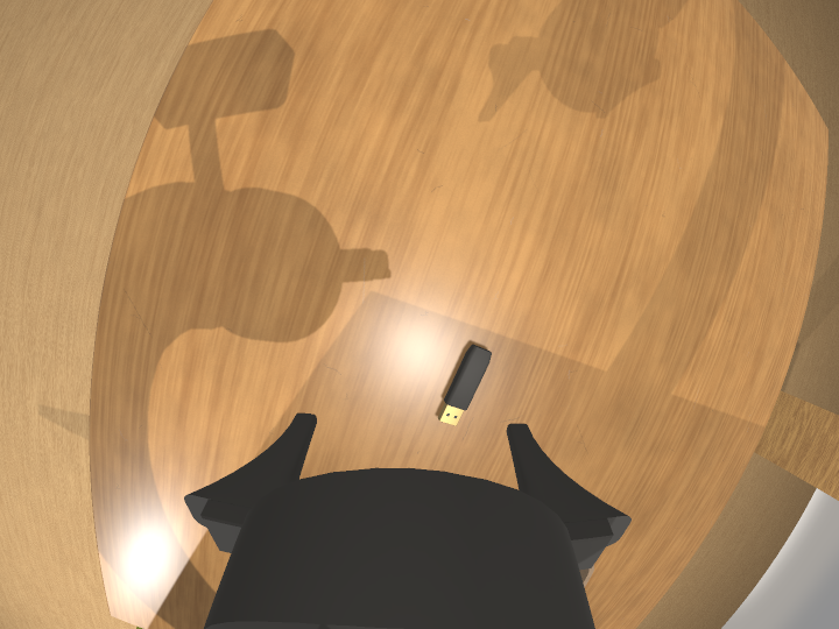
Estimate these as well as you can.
Work out how far the gripper fingertips are from the USB stick at 465,383. Round it. Tell me briefly.
Answer: 11 centimeters away.
left/right + up/down from the tool axis to the spot at 173,304
Round it. Answer in a sentence.
Answer: Adjust 14 centimeters to the left and 1 centimeter up.
how far left right up down to get on the spot at 452,218
Round it. Answer in a sentence.
Answer: Jog 2 centimeters to the right and 4 centimeters up.
What's the fingertip-to-target distance if the target is the spot at 730,333? Round it. Answer in a sentence.
Answer: The gap is 34 centimeters.
Give me the depth of the spot at 452,218. Round it. Answer in a sentence.
Answer: It's about 22 centimeters away.
Teleop check — nudging the hand 4 centimeters forward, would it still be short of the spot at 173,304? Write 1 for yes and 0 for no.
Answer: 1
